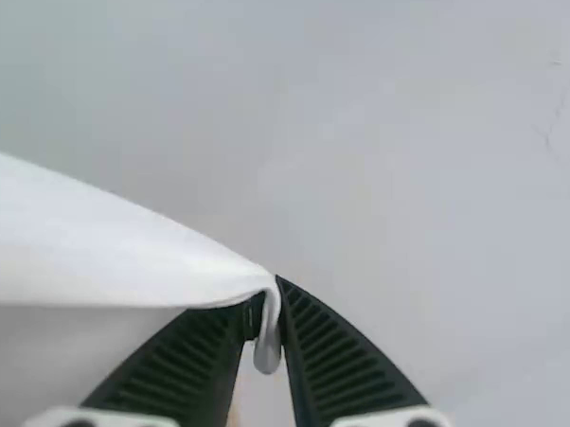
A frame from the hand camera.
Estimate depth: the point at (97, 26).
45.6 cm from the camera.
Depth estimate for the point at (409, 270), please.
49.0 cm, roughly.
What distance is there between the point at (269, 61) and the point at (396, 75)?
I get 14.2 cm.
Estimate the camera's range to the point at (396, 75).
47.1 cm or so.
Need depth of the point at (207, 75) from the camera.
It's 49.9 cm away.
